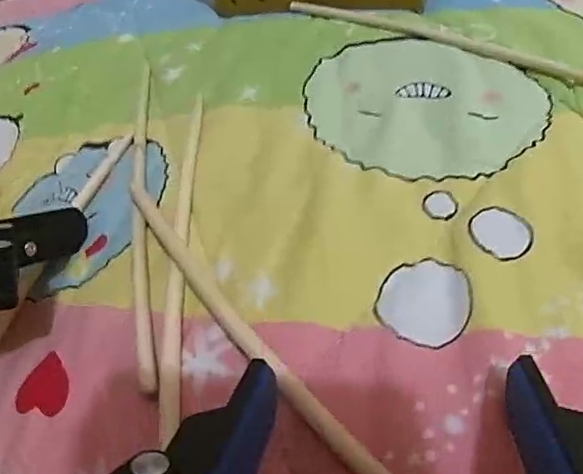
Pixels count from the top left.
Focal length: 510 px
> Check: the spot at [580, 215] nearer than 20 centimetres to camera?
Yes.
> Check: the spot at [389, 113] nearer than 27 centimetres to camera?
Yes.
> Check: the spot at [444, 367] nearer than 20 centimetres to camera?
Yes.
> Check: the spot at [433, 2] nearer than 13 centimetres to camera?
No.
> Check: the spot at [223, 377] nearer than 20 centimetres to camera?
Yes.
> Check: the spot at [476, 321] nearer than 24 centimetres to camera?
Yes.
